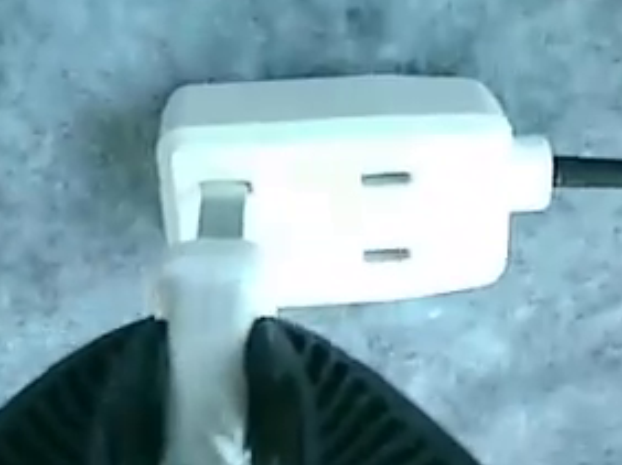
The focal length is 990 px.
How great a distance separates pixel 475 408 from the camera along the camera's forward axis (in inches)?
6.16

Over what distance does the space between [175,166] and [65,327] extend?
35 mm

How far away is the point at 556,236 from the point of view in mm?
141

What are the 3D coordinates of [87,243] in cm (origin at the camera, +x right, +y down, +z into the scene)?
(-3.1, 0.2, 13.9)

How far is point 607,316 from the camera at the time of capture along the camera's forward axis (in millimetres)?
149

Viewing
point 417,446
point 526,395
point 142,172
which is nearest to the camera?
point 417,446

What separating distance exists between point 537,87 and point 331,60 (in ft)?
0.09

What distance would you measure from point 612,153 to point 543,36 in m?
0.02

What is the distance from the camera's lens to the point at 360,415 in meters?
0.11

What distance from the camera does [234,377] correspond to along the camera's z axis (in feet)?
0.39

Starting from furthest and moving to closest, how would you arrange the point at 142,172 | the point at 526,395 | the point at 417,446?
the point at 526,395 > the point at 142,172 > the point at 417,446

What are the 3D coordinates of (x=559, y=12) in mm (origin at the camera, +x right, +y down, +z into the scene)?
(31, -28, 125)

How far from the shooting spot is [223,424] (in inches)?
4.68

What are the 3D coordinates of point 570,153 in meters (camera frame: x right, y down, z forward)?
(0.035, -0.011, 0.135)

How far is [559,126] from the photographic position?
0.13 metres

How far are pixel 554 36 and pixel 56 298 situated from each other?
0.256ft

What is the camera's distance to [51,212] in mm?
137

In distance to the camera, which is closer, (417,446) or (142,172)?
(417,446)

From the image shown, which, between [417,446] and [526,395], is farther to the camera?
[526,395]

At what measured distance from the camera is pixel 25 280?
0.14 m

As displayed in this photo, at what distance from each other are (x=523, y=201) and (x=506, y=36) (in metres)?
0.02

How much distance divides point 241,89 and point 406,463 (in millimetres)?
53
